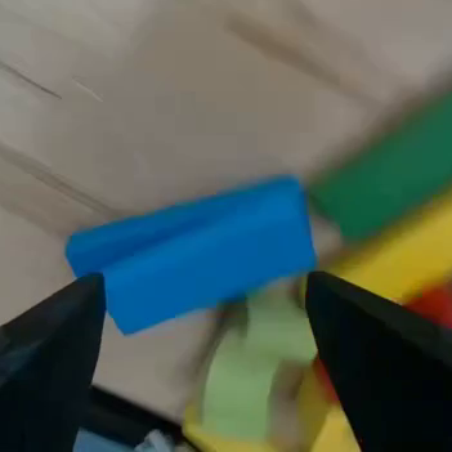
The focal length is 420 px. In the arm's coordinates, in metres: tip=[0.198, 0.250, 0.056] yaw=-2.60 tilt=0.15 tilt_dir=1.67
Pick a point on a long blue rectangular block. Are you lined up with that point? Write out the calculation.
Long blue rectangular block: at (195, 256)
Going straight down, the gripper lands at: (215, 230)
Offset right in the picture ≈ -0.007 m
Offset up in the picture ≈ -0.009 m
Picture right, in the arm's axes = (cos(yaw), sin(yaw)) = (cos(-2.60), sin(-2.60)) = (-0.857, -0.516)
Picture up, in the arm's axes = (-sin(yaw), cos(yaw)) = (0.516, -0.857)
Move = offset right × picture right + offset up × picture up = -0.007 × (-0.857, -0.516) + (-0.009) × (0.516, -0.857) = (0.001, 0.011) m
New position = tip + move = (0.198, 0.250) + (0.001, 0.011) = (0.199, 0.261) m
Length of the move = √(0.001² + 0.011²) = 0.011 m
Lined up (within 0.02 m)? 0.011 < 0.02, so yes
